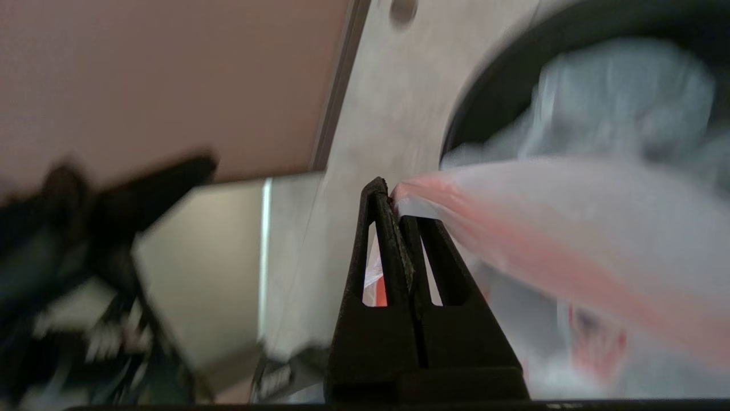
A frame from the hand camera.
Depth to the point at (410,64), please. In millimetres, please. 616mm
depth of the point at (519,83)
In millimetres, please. 277mm
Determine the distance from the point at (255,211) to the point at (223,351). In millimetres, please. 561mm
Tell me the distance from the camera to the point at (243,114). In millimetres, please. 647mm
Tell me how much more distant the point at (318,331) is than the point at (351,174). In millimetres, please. 158mm
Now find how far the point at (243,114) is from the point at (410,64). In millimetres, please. 302mm
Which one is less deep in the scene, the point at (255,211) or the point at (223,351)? the point at (255,211)
